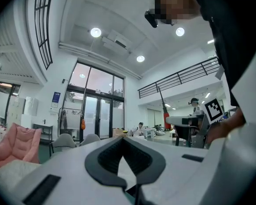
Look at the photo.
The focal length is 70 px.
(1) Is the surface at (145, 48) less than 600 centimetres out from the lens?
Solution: Yes
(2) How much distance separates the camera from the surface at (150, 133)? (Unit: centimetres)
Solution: It's 388 centimetres away.
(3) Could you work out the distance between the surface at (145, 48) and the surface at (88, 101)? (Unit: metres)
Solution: Roughly 4.90 metres.
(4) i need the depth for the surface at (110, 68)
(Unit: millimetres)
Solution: Roughly 4168 millimetres.
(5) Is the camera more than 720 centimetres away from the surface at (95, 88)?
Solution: No
